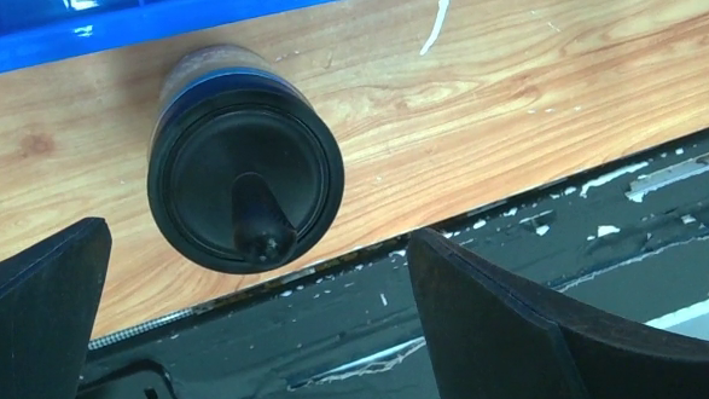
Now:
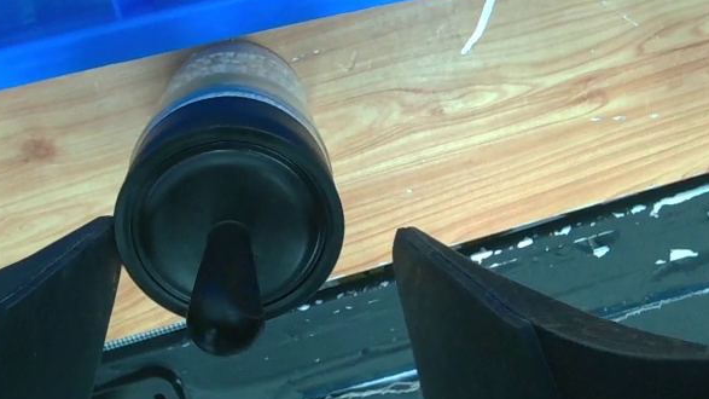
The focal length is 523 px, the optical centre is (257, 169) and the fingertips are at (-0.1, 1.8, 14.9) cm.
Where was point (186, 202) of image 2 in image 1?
[208, 161]
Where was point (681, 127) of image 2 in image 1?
[599, 118]
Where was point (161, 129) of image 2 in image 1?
[182, 102]
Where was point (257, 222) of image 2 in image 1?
[272, 173]
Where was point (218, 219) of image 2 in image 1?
[238, 172]
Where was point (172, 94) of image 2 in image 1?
[172, 87]
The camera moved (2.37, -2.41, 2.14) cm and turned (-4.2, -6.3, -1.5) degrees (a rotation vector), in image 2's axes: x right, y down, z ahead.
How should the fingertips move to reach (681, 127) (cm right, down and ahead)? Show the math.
Same point in image 1: (599, 118)
Lens distortion: small
With the camera's turn undone = (599, 118) rotated by (4.2, 6.3, 1.5) degrees = (694, 84)
Parallax in y = 84 − 127 = -43 px
Pixels from centre = 84 − 169 = -85 px
Depth = (focal length × move down − pixels from centre × move ahead) / parallax = (523 × (-2.41) − (-85) × 2.14) / (-43) = (-1260.43 − (-181.9)) / (-43) = -1078.53 / (-43) = 25.1 cm
Right of the camera ≈ 20.7 cm
Down from the camera ≈ -2.1 cm
Offset = (right, down, depth) − fingertips = (20.7, -2.1, 25.1) − (-0.1, 1.8, 14.9) = (20.8, -3.9, 10.2) cm
Between the fingers? no
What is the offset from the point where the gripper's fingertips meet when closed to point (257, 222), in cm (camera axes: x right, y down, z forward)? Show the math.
Same point in image 1: (272, 173)
Lens distortion: small
With the camera's turn undone = (272, 173) rotated by (4.2, 6.3, 1.5) degrees = (330, 136)
Parallax in y = 136 − 222 = -86 px
Pixels from centre = 136 − 169 = -33 px
Depth = (focal length × move down − pixels from centre × move ahead) / parallax = (523 × (-2.41) − (-33) × 2.14) / (-86) = (-1260.43 − (-70.62)) / (-86) = -1189.81 / (-86) = 13.8 cm
Right of the camera = (x − centre x) × depth / focal length = (257 − 257) × 13.8 / 523 = 0.0 cm
Down from the camera = (y − centre y) × depth / focal length = (222 − 169) × 13.8 / 523 = 1.4 cm
Offset = (right, down, depth) − fingertips = (0.0, 1.4, 13.8) − (-0.1, 1.8, 14.9) = (0.1, -0.4, -1.1) cm
Between the fingers? maybe
